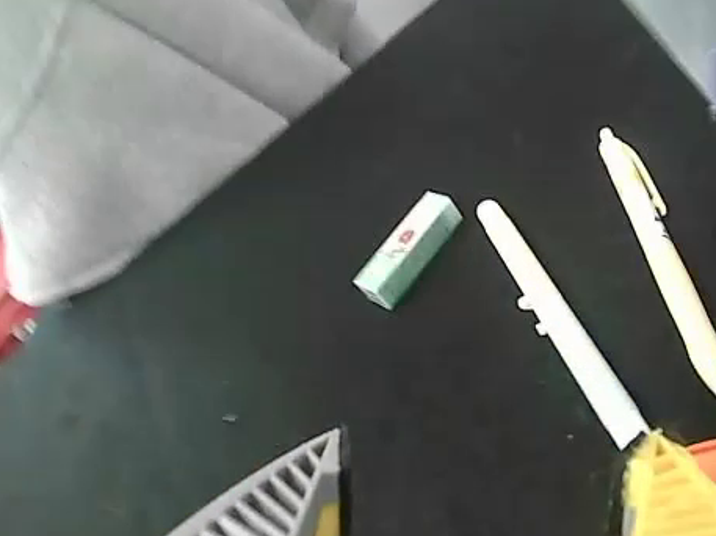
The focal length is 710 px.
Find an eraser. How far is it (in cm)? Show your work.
Pixel: (392, 268)
Edges: (369, 298), (449, 198)
Apparent span = sqrt((449 - 369)**2 + (298 - 198)**2) = 128 px
True span ~ 6.1 cm
Depth = focal length * true span / apparent span = 710 * 6.1 / 128 = 33.8 cm
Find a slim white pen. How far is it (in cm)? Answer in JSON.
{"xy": [619, 416], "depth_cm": 24.4}
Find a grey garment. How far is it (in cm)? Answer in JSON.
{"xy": [127, 41], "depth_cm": 42.0}
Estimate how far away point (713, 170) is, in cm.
28.9
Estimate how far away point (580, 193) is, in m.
0.31
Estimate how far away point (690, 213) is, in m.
0.28
